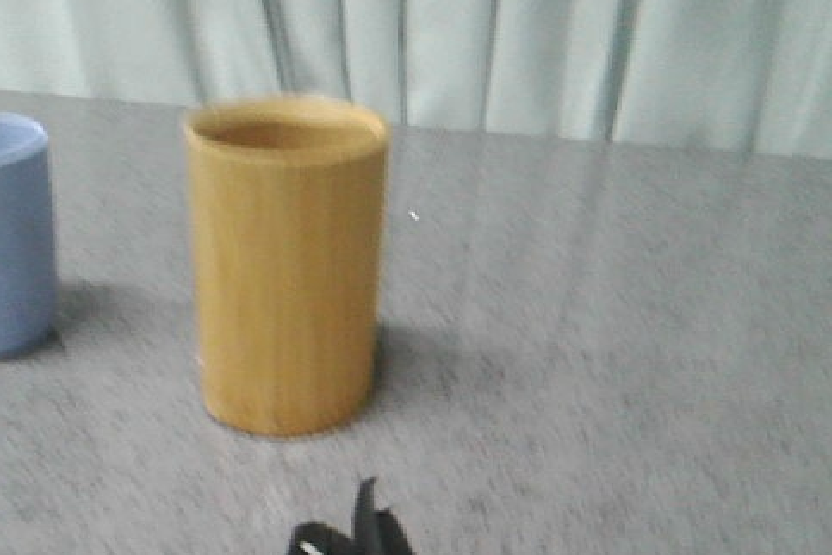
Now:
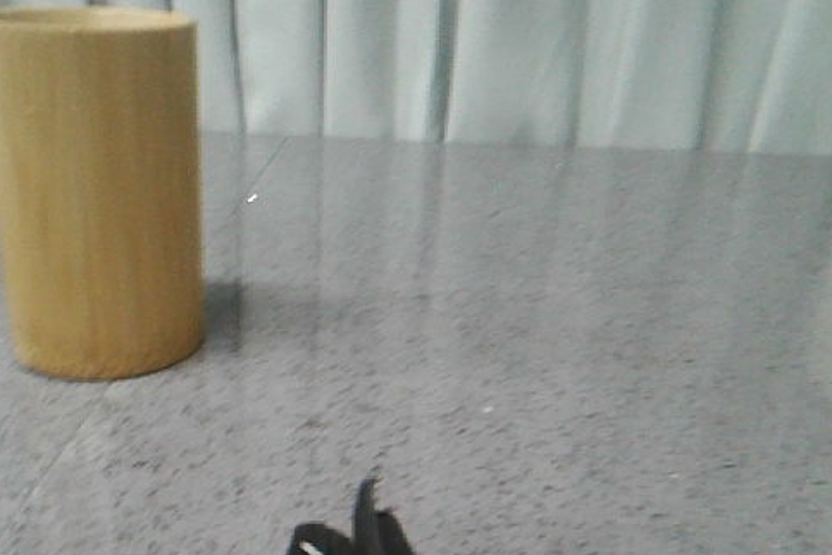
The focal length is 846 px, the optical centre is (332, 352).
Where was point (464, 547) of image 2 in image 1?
out of view
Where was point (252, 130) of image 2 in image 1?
[413, 123]
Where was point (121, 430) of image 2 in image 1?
[301, 498]
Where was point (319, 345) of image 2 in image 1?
[483, 412]
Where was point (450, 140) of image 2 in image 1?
[619, 140]
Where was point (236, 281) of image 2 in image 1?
[399, 323]
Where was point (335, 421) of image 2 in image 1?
[495, 504]
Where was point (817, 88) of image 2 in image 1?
out of view
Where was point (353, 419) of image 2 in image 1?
[513, 504]
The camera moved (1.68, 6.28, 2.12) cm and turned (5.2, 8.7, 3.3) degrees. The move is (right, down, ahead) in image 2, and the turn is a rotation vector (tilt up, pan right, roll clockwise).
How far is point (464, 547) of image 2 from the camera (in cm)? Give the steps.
Match in image 1: out of view, so can't triangulate
Estimated depth ~ 25.1 cm
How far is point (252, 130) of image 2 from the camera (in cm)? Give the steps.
Match in image 1: (413, 123)
Lens distortion: small
Without the rotation = (413, 123) rotated by (-5.2, -8.7, -3.3) degrees = (273, 204)
Disparity in y = 204 - 130 = 74 px
Pixels from centre = 204 - 352 = -148 px
Depth = (focal length * move down - pixels from centre * move ahead) / disparity = (846 * 6.28 - (-148) * 2.12) / 74 = (5312.88 - (-313.76)) / 74 = 5626.64 / 74 = 76.0 cm
